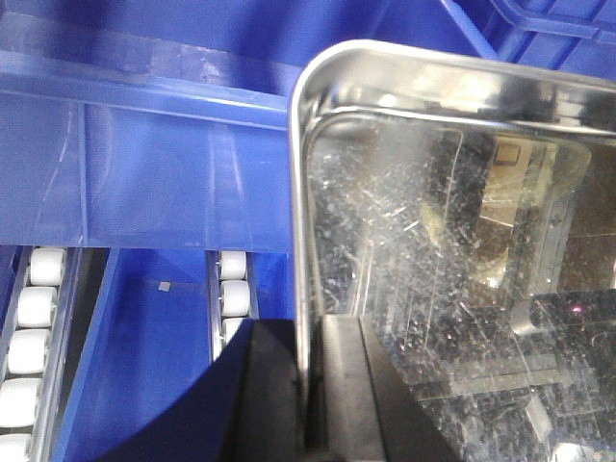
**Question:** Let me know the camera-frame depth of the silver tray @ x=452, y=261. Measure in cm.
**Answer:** Approximately 17.3 cm.

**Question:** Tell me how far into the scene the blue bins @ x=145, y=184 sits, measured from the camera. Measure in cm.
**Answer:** The blue bins @ x=145, y=184 sit about 35.1 cm away.

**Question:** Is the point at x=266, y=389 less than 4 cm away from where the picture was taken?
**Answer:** no

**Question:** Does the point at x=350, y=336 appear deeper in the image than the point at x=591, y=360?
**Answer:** no

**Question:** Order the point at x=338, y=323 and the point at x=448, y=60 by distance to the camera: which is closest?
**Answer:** That's the point at x=338, y=323.

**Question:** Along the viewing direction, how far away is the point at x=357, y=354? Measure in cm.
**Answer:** Roughly 9.5 cm.

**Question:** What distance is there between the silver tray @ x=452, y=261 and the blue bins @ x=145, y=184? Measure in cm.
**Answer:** It comes to 24.7 cm.

